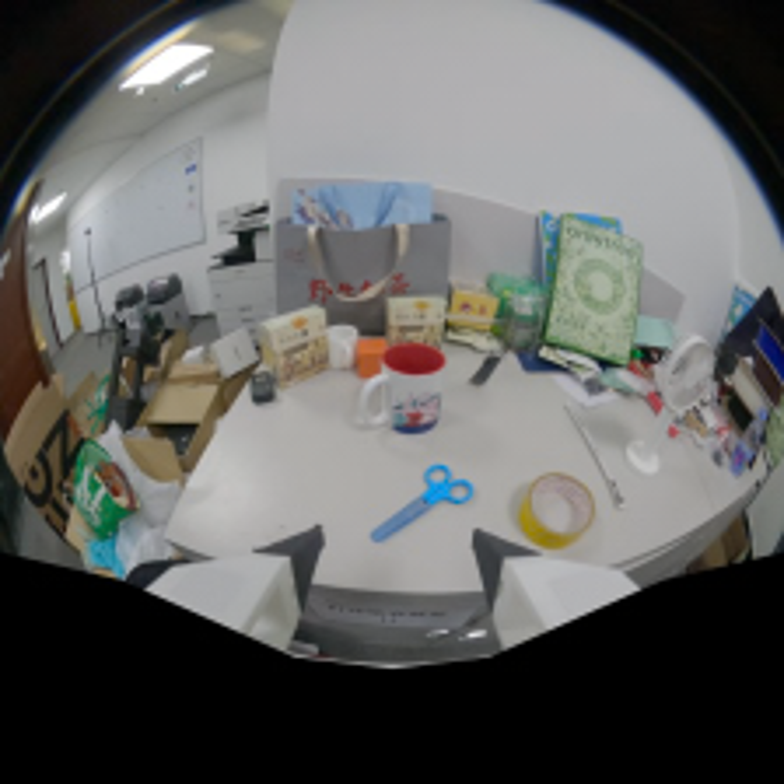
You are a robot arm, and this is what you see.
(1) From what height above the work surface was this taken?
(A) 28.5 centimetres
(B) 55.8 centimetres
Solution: A
